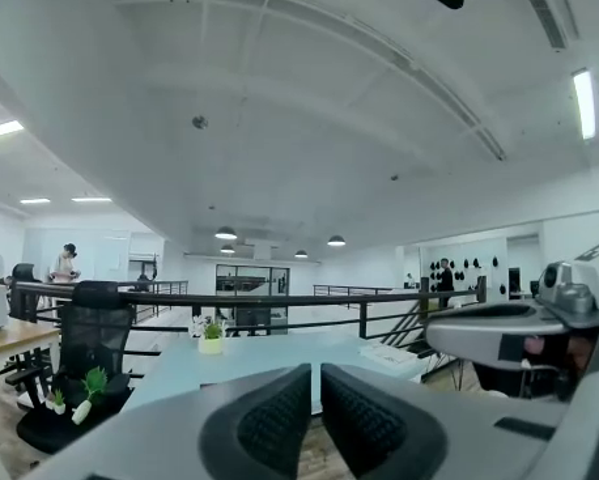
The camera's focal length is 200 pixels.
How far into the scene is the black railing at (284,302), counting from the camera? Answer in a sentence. The black railing at (284,302) lies at roughly 140 centimeters from the camera.
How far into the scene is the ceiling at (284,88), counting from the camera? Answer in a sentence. The ceiling at (284,88) lies at roughly 232 centimeters from the camera.
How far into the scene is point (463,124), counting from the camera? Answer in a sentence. Point (463,124) lies at roughly 213 centimeters from the camera.
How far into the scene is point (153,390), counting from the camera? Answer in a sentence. Point (153,390) lies at roughly 44 centimeters from the camera.
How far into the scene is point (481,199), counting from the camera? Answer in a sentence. Point (481,199) lies at roughly 298 centimeters from the camera.
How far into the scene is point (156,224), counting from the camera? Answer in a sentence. Point (156,224) lies at roughly 374 centimeters from the camera.
